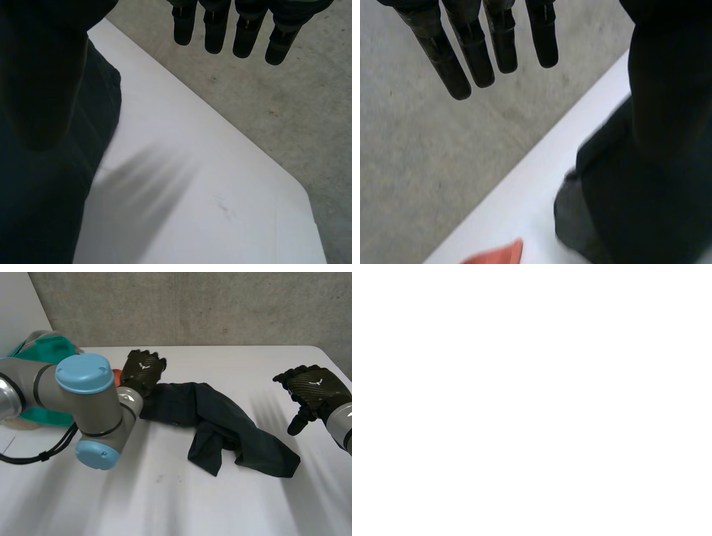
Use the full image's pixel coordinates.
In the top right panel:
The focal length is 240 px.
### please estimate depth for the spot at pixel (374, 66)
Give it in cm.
That's 51.2 centimeters.

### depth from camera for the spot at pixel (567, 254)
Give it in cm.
Estimated at 26.2 centimeters.

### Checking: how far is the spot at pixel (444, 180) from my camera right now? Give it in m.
The spot at pixel (444, 180) sits about 0.568 meters away.

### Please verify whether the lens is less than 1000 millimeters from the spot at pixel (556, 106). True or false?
true

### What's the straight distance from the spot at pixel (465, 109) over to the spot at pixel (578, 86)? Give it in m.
roughly 0.320 meters

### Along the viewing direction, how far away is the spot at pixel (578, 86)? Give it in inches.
27.3 inches.

